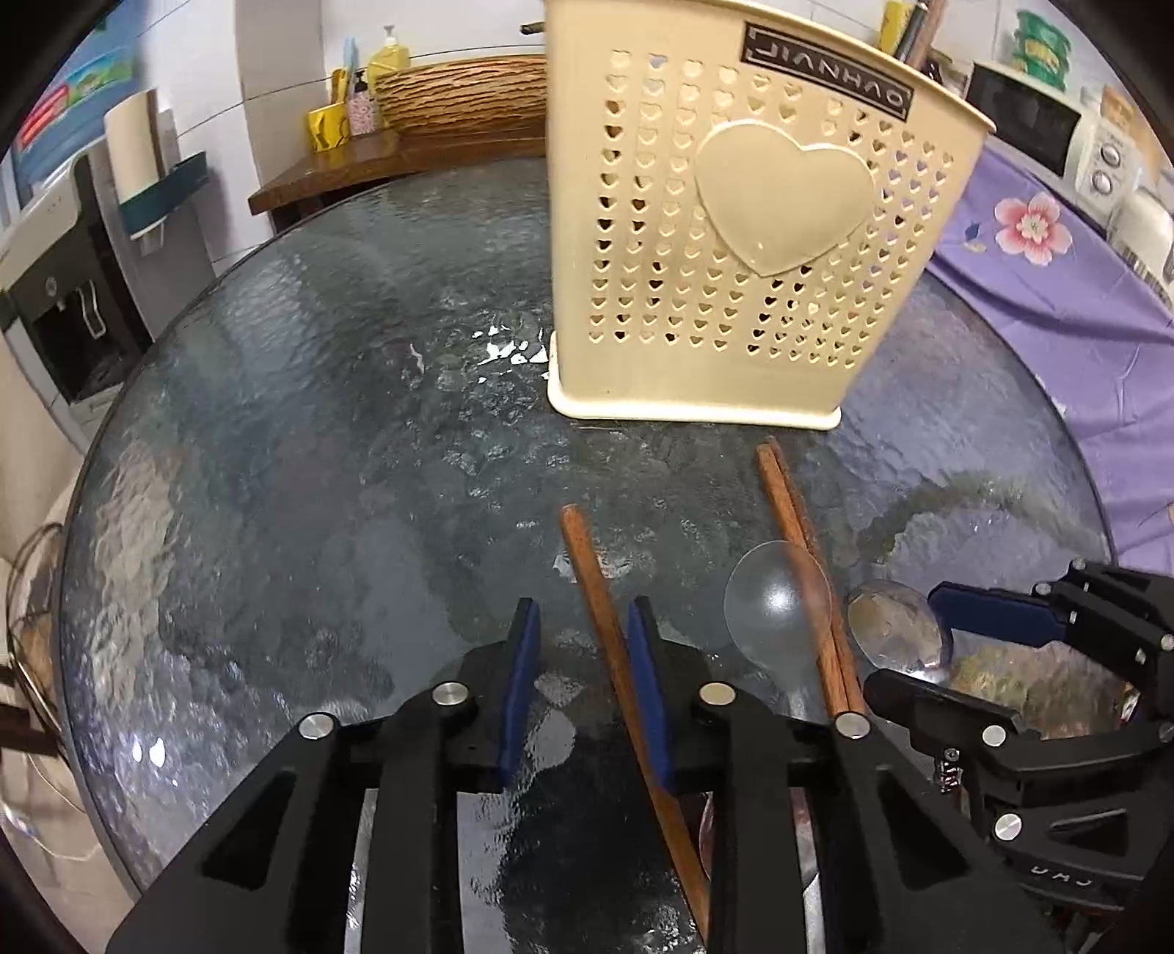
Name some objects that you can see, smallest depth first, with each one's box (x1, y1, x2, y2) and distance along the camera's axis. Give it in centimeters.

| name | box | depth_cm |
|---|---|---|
| cream plastic basket | [546, 0, 992, 429] | 10.1 |
| wooden chopstick | [766, 436, 868, 714] | 12.3 |
| wooden chopstick | [560, 505, 710, 942] | 14.7 |
| wooden chopstick | [756, 443, 851, 717] | 15.7 |

